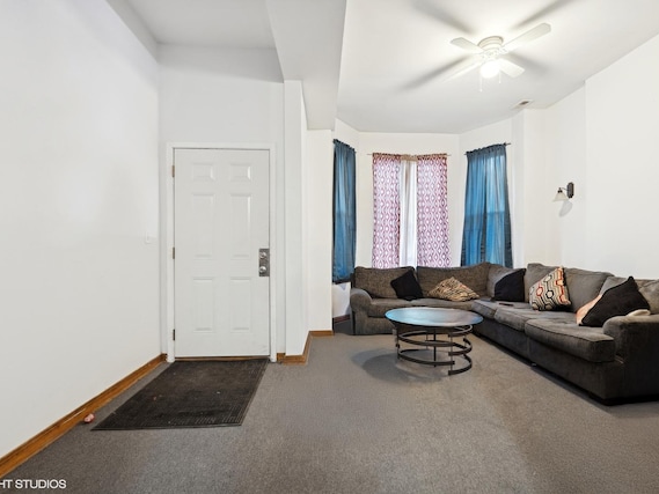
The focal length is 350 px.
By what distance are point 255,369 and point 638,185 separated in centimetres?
394

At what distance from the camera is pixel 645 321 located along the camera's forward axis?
7.58 ft

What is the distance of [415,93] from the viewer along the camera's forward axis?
4.07 meters

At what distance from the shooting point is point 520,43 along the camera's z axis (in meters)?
2.77

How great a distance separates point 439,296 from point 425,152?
7.70 ft

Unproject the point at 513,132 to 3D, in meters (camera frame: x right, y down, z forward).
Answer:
(2.58, -1.61, 4.83)

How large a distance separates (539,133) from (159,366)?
17.3 feet

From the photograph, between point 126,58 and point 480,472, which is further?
point 126,58

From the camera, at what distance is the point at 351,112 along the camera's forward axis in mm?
4684

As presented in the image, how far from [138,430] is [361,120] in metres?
4.37

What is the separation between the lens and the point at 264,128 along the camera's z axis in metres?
3.31

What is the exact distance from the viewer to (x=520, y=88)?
395cm

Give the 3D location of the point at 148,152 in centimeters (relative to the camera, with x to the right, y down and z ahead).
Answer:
(-159, -84, 315)

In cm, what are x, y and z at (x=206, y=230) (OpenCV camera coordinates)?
(-114, -15, 332)

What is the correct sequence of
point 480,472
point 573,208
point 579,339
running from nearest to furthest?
1. point 480,472
2. point 579,339
3. point 573,208

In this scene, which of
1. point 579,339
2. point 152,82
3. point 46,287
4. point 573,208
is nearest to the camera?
point 46,287

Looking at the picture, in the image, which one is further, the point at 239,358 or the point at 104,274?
the point at 239,358

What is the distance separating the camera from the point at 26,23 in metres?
1.89

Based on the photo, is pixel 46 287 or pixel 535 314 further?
pixel 535 314

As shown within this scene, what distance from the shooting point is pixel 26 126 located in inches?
74.3

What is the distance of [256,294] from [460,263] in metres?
3.42

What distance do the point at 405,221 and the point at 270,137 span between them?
2872 mm

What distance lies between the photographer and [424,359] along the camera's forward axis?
333cm
